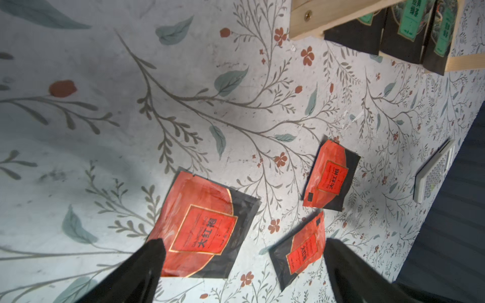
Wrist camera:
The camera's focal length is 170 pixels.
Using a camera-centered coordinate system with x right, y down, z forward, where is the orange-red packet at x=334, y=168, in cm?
(11.7, 2.1, 21.6)

